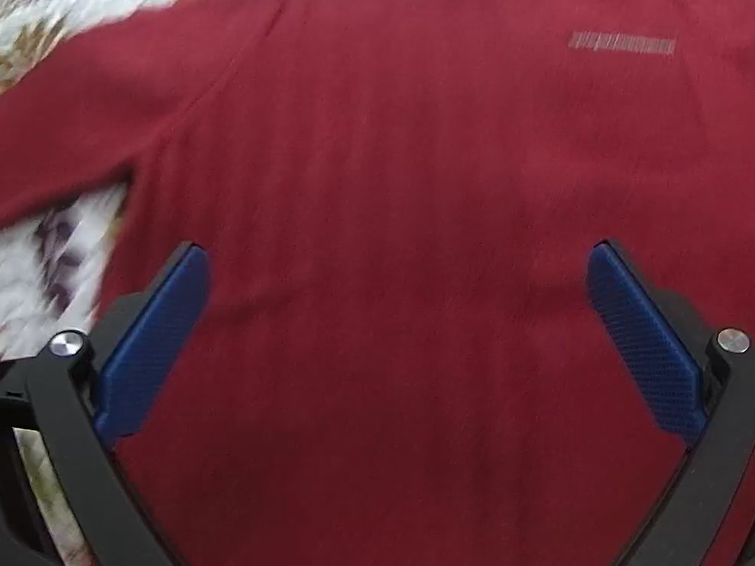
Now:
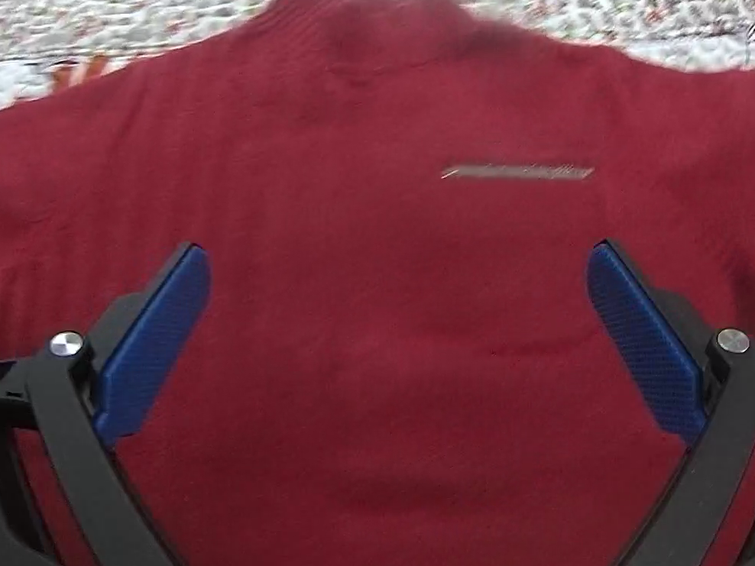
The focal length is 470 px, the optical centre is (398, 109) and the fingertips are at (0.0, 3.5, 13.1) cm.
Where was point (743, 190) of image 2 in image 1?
out of view
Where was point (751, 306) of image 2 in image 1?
out of view
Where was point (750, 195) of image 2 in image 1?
out of view
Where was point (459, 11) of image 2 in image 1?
out of view
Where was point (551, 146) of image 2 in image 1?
[642, 27]
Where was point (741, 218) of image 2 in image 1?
out of view
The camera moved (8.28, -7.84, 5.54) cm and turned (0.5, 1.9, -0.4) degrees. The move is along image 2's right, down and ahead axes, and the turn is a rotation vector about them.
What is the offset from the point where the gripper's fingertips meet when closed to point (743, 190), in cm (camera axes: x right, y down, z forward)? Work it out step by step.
Same point in image 1: out of view, so can't triangulate
Depth ≈ 22.6 cm
Right of the camera ≈ 20.9 cm
Down from the camera ≈ 4.9 cm
From the fingertips = (right, down, depth) - fingertips = (20.9, 4.9, 22.6) - (0.0, 3.5, 13.1) = (20.9, 1.4, 9.5) cm
Between the fingers? no
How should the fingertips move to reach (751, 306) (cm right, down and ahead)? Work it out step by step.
Same point in image 1: out of view, so can't triangulate
Depth ≈ 18.8 cm
Right of the camera ≈ 19.5 cm
Down from the camera ≈ 10.9 cm
From the fingertips = (right, down, depth) - fingertips = (19.5, 10.9, 18.8) - (0.0, 3.5, 13.1) = (19.5, 7.4, 5.7) cm
Between the fingers? no
